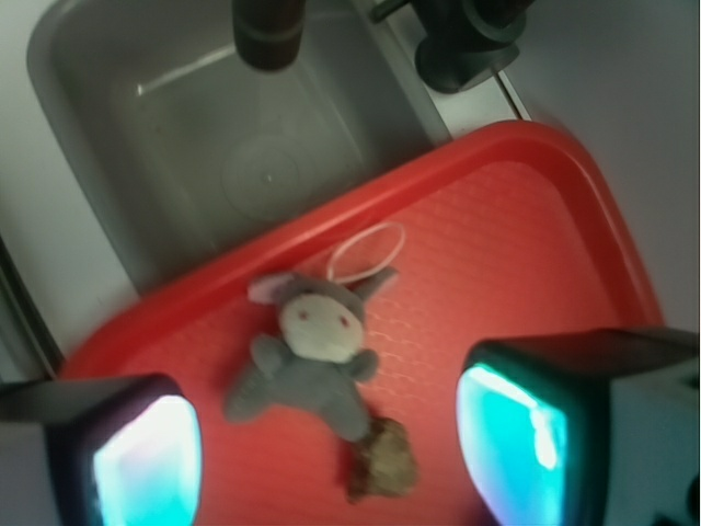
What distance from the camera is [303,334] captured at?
16.7 cm

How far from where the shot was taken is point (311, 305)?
0.169 metres

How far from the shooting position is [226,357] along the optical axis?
7.06 inches

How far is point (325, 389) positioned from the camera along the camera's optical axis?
0.566ft

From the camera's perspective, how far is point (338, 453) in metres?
0.186

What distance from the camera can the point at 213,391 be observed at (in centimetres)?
17.7

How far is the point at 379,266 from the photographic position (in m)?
0.195

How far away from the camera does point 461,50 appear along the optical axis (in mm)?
197

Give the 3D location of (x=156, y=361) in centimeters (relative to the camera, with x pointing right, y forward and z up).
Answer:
(-8.6, 17.3, -4.5)

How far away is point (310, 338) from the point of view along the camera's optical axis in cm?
16.7
